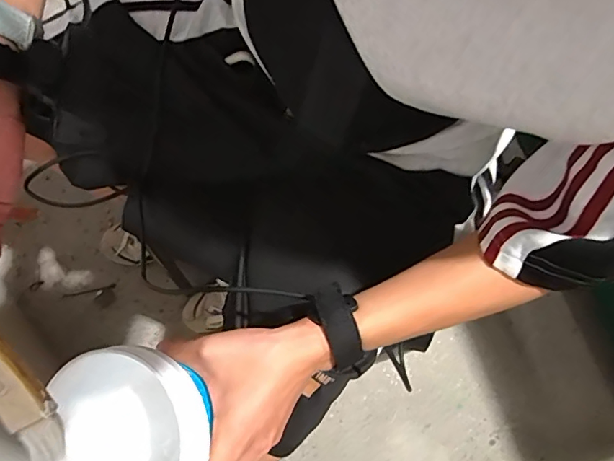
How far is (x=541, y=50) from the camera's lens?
0.27 meters

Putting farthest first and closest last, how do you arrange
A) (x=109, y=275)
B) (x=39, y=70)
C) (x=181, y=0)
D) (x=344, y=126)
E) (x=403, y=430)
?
(x=109, y=275) → (x=403, y=430) → (x=181, y=0) → (x=344, y=126) → (x=39, y=70)

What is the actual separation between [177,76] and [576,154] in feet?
1.18

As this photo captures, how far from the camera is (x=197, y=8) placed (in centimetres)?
49.9

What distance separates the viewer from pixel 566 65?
263 millimetres

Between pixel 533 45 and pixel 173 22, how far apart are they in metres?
0.35

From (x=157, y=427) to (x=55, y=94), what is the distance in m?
0.28

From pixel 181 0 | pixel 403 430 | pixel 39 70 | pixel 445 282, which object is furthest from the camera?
pixel 403 430

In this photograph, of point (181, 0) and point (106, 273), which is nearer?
point (181, 0)

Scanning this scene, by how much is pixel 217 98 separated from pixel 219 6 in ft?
0.28

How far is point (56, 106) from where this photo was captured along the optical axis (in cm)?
29.8

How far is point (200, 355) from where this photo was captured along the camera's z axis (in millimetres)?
334

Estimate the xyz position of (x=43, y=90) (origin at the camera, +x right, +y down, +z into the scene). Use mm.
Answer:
(-155, -80, 290)

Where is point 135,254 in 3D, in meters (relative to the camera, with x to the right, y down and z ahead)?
(-0.339, 0.052, 0.931)

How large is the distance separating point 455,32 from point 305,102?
0.474 feet

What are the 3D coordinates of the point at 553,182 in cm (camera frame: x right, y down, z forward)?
(17.8, -3.2, 36.0)

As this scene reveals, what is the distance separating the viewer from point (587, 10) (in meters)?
0.25

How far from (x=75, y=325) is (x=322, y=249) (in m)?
0.66

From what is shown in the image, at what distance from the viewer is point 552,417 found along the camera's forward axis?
0.88m

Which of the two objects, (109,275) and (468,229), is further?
(109,275)

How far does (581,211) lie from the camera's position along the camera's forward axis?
12.49 inches

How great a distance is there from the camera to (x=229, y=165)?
0.52 metres

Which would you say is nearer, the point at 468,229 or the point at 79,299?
the point at 468,229
